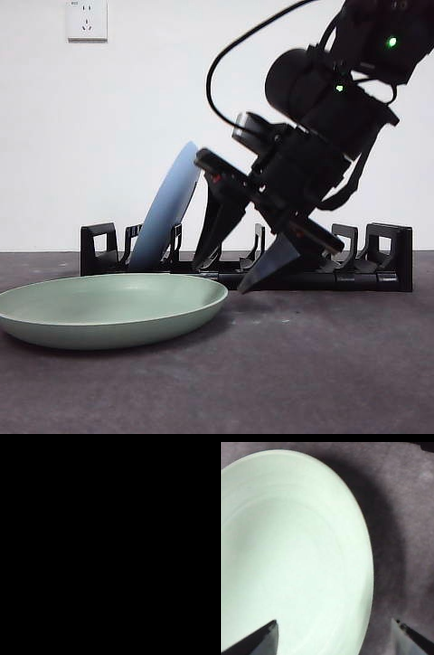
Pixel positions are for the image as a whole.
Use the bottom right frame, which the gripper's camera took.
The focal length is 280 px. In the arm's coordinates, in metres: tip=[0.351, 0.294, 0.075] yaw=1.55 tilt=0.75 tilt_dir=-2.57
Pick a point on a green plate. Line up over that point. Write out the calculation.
Green plate: pixel (262, 575)
Where the gripper would land: (383, 640)
Offset right in the image ≈ -0.097 m
Offset up in the image ≈ 0.049 m
Image right, in the arm's axes = (cos(yaw), sin(yaw)) = (cos(1.55), sin(1.55)) = (0.021, 1.000)
Image up, in the arm's axes = (-sin(yaw), cos(yaw)) = (-1.000, 0.021)
Move = offset right * image right + offset up * image up = -0.097 * (0.021, 1.000) + 0.049 * (-1.000, 0.021) = (-0.051, -0.096) m
New position = tip + move = (0.351, 0.294) + (-0.051, -0.096) = (0.300, 0.198) m
Distance to move = sqrt((-0.051)^2 + (-0.096)^2) = 0.109 m
Lined up before moving (within 0.02 m)? 0.109 >= 0.02, so no
